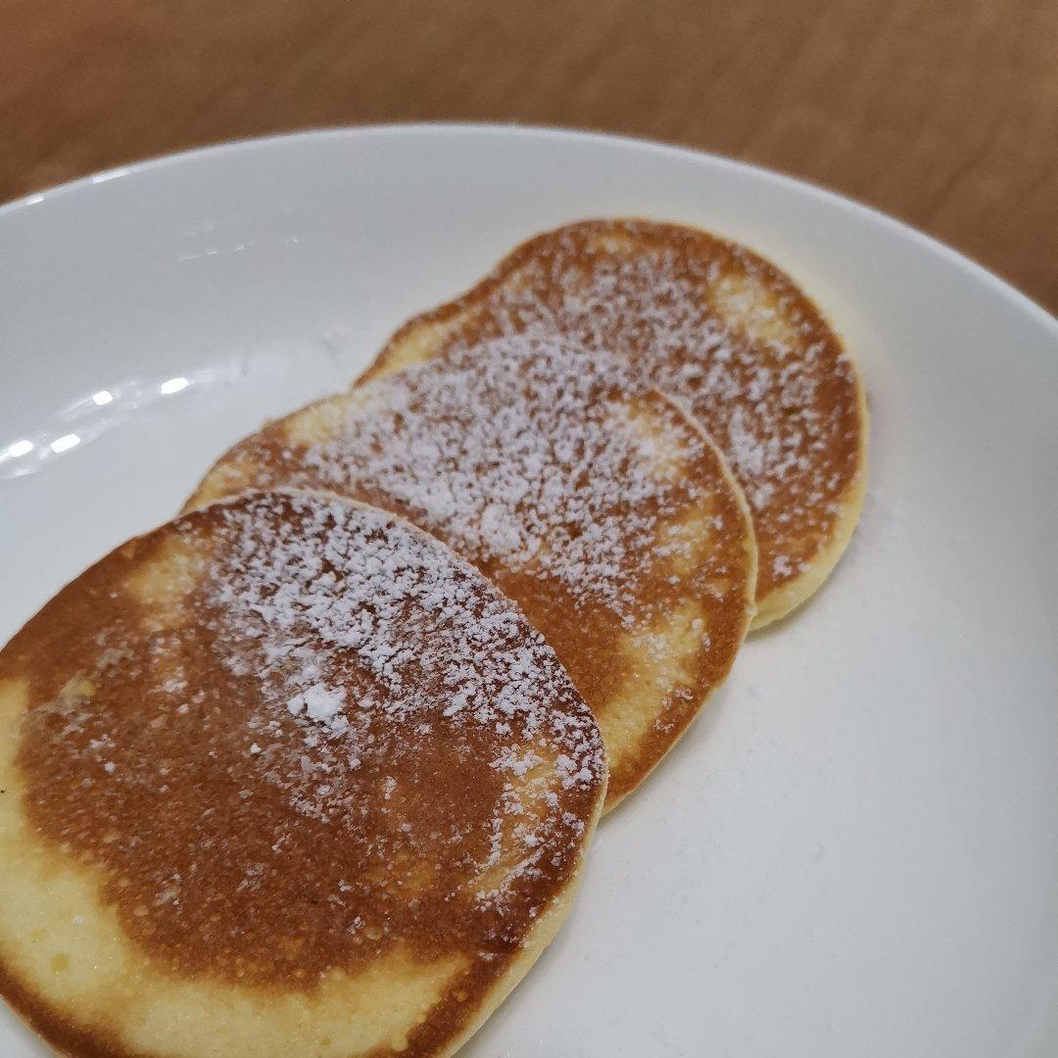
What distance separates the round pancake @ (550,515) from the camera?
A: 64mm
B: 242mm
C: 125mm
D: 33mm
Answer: B
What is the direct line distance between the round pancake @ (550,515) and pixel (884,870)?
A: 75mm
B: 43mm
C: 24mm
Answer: A
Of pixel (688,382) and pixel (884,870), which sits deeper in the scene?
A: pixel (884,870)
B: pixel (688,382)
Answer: B
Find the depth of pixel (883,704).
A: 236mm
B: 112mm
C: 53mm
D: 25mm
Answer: A
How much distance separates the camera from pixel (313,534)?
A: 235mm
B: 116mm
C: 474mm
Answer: A
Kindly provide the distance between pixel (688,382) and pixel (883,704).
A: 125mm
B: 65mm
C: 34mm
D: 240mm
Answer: B
